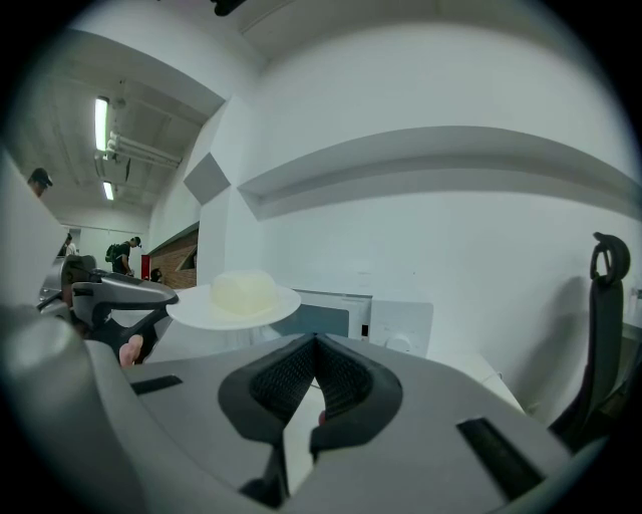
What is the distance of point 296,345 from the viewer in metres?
0.085

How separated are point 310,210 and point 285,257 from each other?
24.4cm

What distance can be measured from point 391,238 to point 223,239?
723mm

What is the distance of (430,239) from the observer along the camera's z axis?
0.433m

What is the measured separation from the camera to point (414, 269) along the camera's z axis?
17.77 inches

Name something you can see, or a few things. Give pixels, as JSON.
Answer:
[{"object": "plate", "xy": [191, 309]}]

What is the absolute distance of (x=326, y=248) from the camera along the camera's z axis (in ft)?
1.975

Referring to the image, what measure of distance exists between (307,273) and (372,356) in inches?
22.41

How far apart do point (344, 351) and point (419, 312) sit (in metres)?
0.169

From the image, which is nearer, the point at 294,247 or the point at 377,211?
the point at 377,211

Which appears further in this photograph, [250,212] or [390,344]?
[250,212]

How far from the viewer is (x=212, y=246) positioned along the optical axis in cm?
70.1

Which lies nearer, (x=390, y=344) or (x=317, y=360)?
(x=317, y=360)

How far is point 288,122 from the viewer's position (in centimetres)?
55.1

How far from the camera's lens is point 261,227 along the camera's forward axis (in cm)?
78.7

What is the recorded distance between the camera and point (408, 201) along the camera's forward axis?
470mm

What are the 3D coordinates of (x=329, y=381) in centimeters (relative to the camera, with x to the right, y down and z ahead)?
(0.6, 8.3, 8.3)

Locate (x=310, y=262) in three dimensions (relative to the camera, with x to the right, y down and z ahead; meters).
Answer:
(-0.042, 0.026, 0.631)
